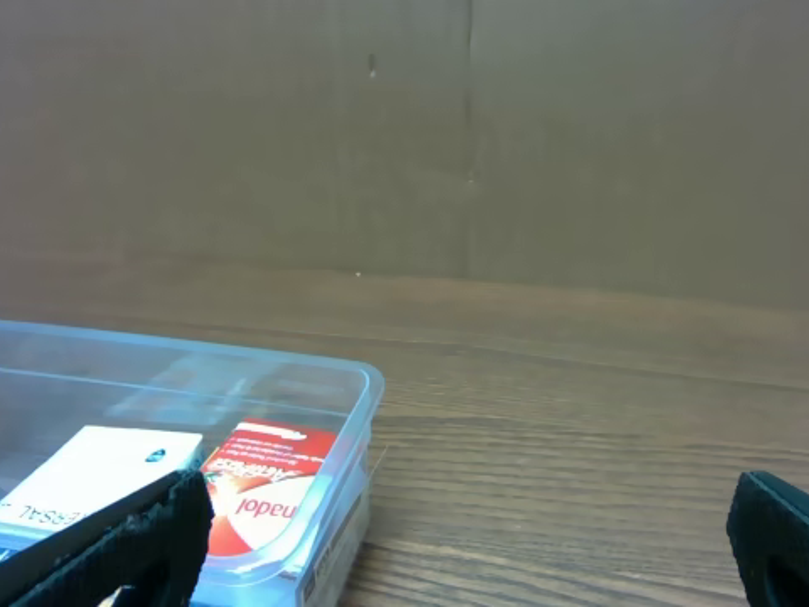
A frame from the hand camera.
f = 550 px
> how much left or right till im lined up with the red box at (x=270, y=478)
Left 0.092 meters.
> How far ahead along the tool axis is the red box at (x=270, y=478) from the TCP?
0.129 meters.
